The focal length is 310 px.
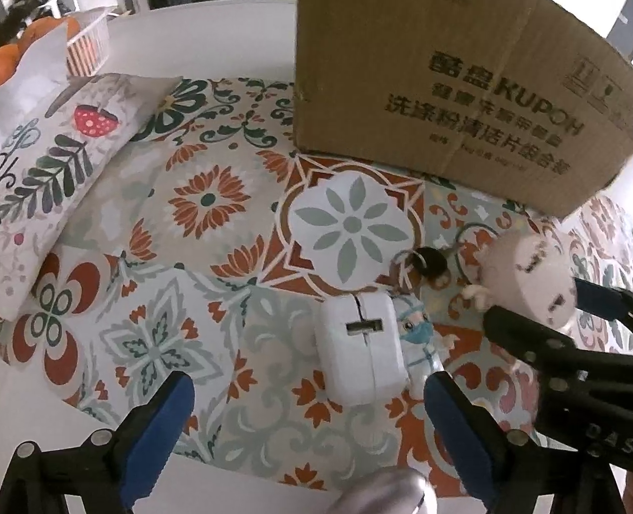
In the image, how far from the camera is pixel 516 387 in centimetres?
14.8

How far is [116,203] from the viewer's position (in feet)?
0.607

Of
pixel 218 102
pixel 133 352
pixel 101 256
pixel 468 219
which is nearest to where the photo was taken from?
pixel 133 352

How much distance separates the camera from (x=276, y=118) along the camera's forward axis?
0.738 ft

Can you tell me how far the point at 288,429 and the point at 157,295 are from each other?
10.4 centimetres

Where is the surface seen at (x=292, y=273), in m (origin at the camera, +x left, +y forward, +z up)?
(0.013, 0.170, -0.009)

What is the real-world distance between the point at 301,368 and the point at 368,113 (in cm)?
14.8

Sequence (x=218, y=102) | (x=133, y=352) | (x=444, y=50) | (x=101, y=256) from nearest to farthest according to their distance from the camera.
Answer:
(x=444, y=50) < (x=133, y=352) < (x=101, y=256) < (x=218, y=102)

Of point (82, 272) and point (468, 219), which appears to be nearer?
point (82, 272)

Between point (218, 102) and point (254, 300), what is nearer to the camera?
point (254, 300)

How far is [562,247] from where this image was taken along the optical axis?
0.196m

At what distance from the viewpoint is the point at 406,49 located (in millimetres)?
122

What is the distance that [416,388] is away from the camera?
0.441ft

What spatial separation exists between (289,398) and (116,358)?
0.102m

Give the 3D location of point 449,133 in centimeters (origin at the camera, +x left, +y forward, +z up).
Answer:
(-8.1, 16.5, 7.7)

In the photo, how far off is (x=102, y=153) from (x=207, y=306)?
142 millimetres

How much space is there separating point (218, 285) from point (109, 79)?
0.188m

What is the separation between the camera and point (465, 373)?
5.94 inches

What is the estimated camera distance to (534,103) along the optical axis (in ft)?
0.407

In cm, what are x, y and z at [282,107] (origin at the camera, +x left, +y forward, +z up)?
(2.7, 23.1, 12.4)

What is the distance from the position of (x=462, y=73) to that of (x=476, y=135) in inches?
1.81

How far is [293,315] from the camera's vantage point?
0.160 m

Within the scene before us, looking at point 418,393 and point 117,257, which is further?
point 117,257
